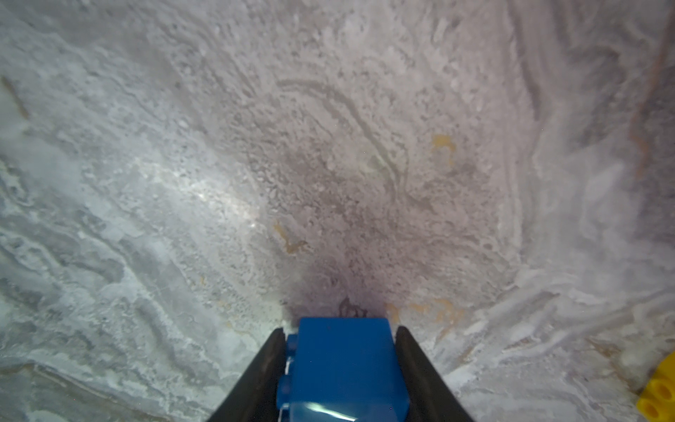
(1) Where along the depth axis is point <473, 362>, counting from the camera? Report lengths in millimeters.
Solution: 121 millimeters
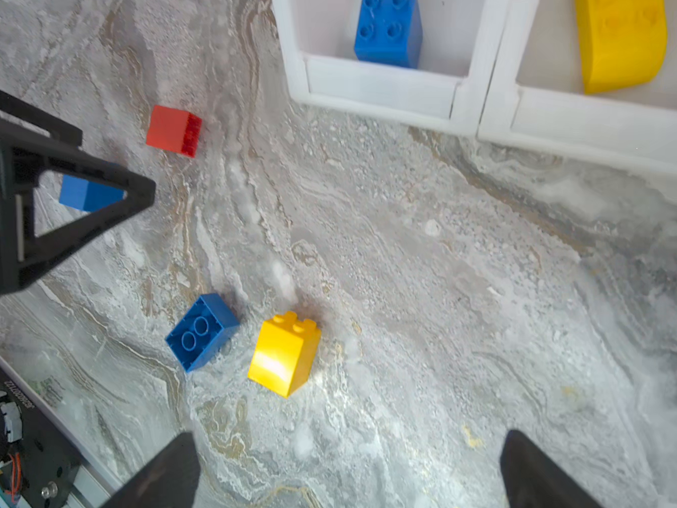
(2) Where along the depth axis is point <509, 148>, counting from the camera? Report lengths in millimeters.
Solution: 208 millimeters
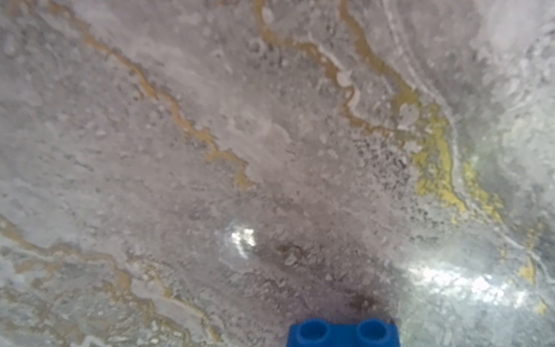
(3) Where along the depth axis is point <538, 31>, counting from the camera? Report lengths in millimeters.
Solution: 69 millimeters
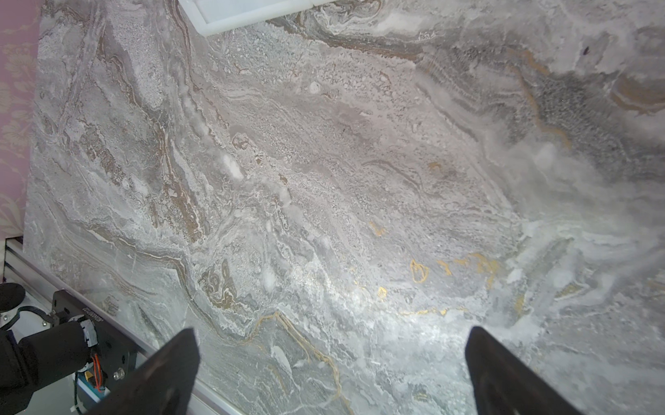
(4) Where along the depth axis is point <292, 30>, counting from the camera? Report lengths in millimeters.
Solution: 240 millimeters
